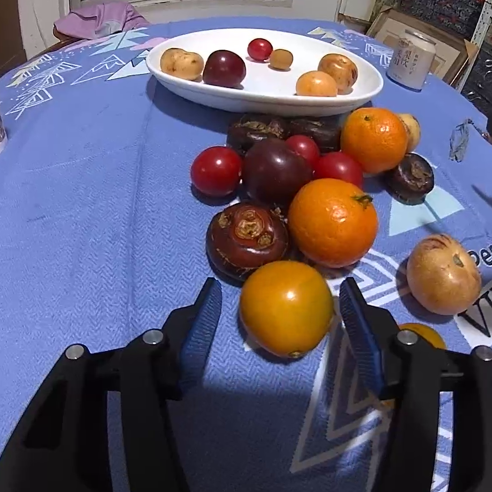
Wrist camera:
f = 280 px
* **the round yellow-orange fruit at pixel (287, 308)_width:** 3.8 centimeters
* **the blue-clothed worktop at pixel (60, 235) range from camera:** 12.6 centimeters
